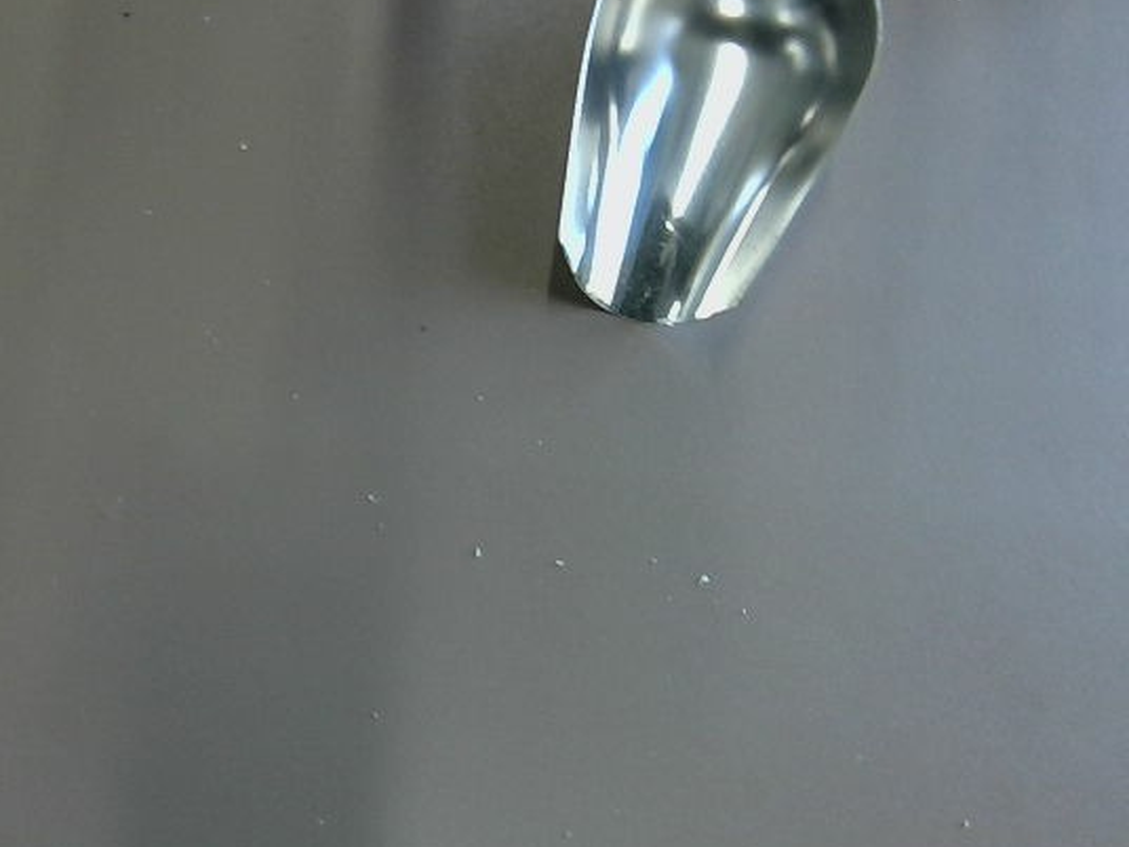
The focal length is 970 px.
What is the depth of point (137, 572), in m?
0.345
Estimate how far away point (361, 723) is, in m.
0.339
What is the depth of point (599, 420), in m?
0.355
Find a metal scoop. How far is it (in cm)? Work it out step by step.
Pixel: (734, 38)
Opposite edges: (590, 27), (828, 146)
Apparent size = √((828 - 590)² + (146 - 27)²) = 266 px
Physical size ≈ 9.3 cm
Distance = focal length × physical size / apparent size = 970 × 9.3 / 266 = 33.9 cm
